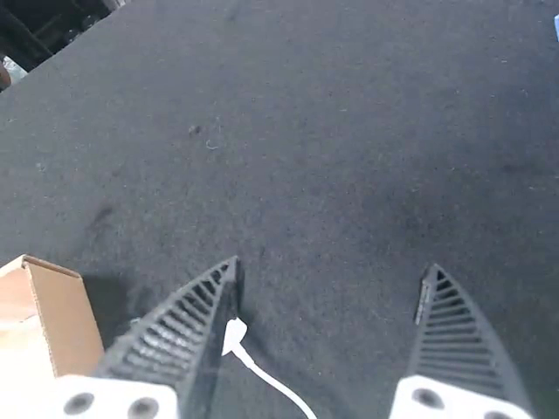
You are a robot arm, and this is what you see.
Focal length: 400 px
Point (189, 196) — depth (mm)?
254 millimetres
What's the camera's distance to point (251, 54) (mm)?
273 millimetres
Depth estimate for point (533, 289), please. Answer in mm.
187 millimetres
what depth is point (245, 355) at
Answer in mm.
215 millimetres
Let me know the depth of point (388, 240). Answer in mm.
212 millimetres
